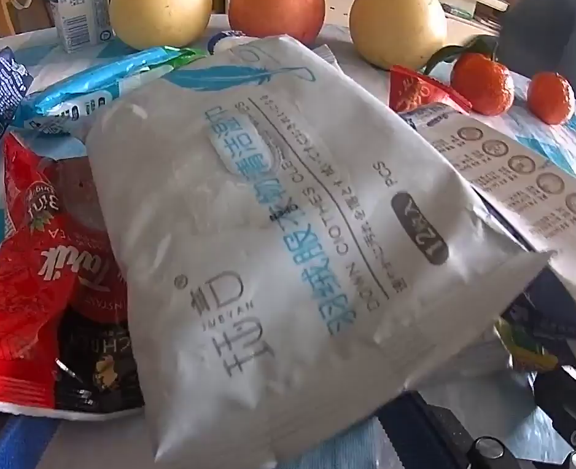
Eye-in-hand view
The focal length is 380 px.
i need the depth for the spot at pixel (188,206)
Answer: 8.5 centimeters
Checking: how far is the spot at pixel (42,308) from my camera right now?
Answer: 8.9 centimeters
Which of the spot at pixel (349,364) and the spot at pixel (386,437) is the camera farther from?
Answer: the spot at pixel (386,437)
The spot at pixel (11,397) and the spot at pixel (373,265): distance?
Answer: 9.4 centimeters
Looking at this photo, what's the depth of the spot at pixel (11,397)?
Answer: 7.0 centimeters
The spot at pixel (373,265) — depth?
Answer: 7.9 centimeters
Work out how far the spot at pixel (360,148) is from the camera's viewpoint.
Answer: 9.2 centimeters
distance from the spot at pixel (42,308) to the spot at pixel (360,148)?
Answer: 9.7 centimeters
